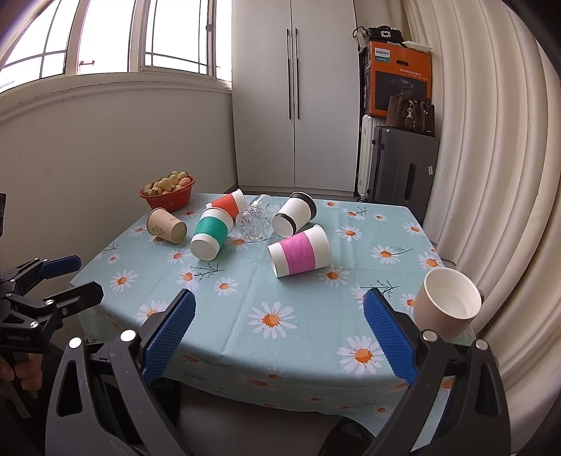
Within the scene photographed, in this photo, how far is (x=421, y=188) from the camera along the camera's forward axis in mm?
1069

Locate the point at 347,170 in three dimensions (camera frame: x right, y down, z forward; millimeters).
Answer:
(566, -508, 1627)

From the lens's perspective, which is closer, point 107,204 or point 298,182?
point 107,204

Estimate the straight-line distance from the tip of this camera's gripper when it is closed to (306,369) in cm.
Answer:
15.7

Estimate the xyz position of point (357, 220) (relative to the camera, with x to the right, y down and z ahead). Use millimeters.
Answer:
(202, -32, 520)

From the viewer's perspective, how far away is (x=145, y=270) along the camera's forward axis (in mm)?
373

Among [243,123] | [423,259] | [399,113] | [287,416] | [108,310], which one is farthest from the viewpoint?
[243,123]

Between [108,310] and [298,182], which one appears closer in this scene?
[108,310]

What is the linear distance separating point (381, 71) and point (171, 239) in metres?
1.456

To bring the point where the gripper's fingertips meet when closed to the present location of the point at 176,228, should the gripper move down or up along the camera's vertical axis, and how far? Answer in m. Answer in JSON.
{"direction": "up", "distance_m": 0.046}

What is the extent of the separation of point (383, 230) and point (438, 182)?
2.935 feet

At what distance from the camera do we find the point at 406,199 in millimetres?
1126

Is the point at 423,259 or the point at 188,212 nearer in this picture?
the point at 423,259

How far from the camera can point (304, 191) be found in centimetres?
180.7

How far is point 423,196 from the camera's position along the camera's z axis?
1.089 meters

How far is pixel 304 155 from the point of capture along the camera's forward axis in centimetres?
164.3

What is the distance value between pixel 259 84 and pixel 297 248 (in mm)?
1609

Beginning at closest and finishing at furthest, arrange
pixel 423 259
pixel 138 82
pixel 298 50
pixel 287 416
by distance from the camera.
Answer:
pixel 423 259, pixel 287 416, pixel 138 82, pixel 298 50

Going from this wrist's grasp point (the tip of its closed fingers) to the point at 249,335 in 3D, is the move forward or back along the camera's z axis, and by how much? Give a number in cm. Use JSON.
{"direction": "forward", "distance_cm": 13.4}

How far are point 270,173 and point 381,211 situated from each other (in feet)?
4.448

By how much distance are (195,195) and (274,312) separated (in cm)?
54.7

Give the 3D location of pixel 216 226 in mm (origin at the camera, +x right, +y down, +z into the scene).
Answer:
(-117, -13, 403)

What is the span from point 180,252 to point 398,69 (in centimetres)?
152.4

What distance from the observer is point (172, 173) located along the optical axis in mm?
621

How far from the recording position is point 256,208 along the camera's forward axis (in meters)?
0.442

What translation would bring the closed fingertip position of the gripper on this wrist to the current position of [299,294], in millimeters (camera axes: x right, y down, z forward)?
(33, 58, 197)

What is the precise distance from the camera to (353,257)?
1.296 feet
